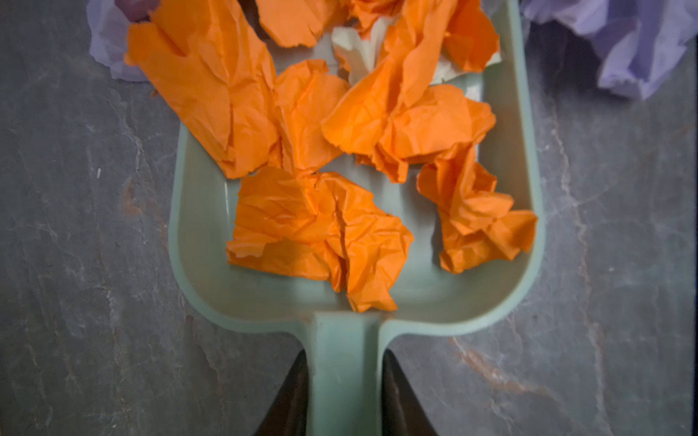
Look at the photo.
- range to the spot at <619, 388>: 108 mm
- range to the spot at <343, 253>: 106 mm
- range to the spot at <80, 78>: 139 mm
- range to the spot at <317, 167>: 107 mm
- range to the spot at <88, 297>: 142 mm
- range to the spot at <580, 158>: 108 mm
